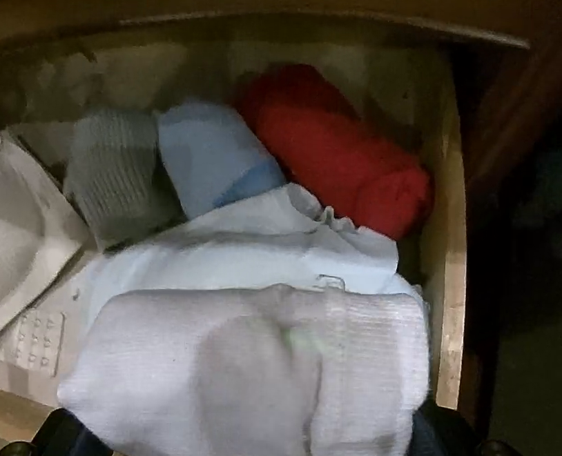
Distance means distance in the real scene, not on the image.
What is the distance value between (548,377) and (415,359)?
0.257 m

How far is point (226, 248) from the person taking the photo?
0.666ft

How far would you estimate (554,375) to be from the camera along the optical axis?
0.255 meters

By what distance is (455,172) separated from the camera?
7.40 inches

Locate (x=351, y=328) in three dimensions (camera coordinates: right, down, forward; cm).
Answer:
(1.6, 2.2, 9.2)

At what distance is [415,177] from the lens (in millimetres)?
196

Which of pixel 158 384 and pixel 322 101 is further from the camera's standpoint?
pixel 322 101

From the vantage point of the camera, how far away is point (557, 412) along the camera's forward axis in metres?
0.237

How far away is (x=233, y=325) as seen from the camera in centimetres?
8.8

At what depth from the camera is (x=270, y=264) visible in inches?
7.67

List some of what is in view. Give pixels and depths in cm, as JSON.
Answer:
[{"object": "light blue roll", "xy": [210, 159], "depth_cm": 23.4}, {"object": "white folded garment", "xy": [258, 249], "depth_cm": 20.1}, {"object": "open wooden drawer", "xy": [453, 270], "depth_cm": 17.4}, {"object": "red roll", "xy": [341, 145], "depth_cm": 21.3}, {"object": "grey roll", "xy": [113, 180], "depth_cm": 23.7}]

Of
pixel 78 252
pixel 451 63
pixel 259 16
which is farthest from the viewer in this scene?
pixel 78 252

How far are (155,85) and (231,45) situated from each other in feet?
0.216

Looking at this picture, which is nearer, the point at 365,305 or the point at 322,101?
the point at 365,305

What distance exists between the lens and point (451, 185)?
18.7cm

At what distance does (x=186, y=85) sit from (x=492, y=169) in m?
0.219

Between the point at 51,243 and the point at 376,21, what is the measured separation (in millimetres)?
236

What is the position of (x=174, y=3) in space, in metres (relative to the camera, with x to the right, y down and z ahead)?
(-0.036, -0.080, 0.132)
